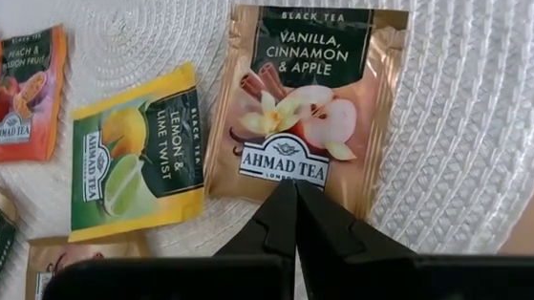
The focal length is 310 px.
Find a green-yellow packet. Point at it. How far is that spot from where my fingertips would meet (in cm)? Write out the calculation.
Where the fingertips would meet: pixel (299, 191), depth ≈ 10.9 cm
Green-yellow packet: pixel (137, 140), depth ≈ 13.3 cm
Ahead = object depth - fingertip depth = 13.3 - 10.9 = 2.4 cm
Right of the fingertips ≈ -6.7 cm
Down from the fingertips ≈ -1.8 cm
Total distance = √(ahead² + right² + down²) = √(2.4² + (-6.7)² + (-1.8)²) = 7.3 cm
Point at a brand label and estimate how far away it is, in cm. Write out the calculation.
Pixel: (96, 158)
Edge pixels: (95, 200), (97, 131)
Span in the image = √((97 - 95)² + (200 - 131)²) = 69 px
True span ≈ 3.1 cm
Depth = focal length · true span / span in the image = 310 · 3.1 / 69 = 13.9 cm
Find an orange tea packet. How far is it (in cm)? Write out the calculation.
Pixel: (27, 57)
Edge pixels: (13, 160), (28, 35)
Span in the image = √((28 - 13)² + (160 - 35)²) = 126 px
True span ≈ 7.2 cm
Depth = focal length · true span / span in the image = 310 · 7.2 / 126 = 17.7 cm
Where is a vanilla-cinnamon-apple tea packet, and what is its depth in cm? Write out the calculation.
Pixel: (311, 70)
Edge pixels: (292, 177), (321, 9)
Span in the image = √((321 - 292)² + (177 - 9)²) = 170 px
True span ≈ 5.8 cm
Depth = focal length · true span / span in the image = 310 · 5.8 / 170 = 10.6 cm
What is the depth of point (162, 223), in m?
0.12
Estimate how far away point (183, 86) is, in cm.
13.0
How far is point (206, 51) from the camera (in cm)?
13.2
